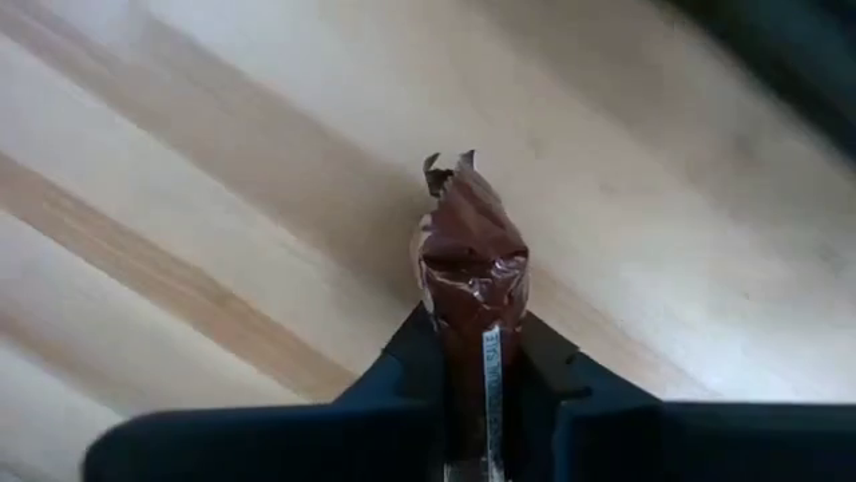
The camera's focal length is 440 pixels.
Estimate the left/right move needed to align the gripper with the brown PayDay bar. Tell me briefly.
Should be 0.004m to the left.
which way in the cam pic up or down so the jaws face the brown PayDay bar
Tell me briefly.
Direction: up.
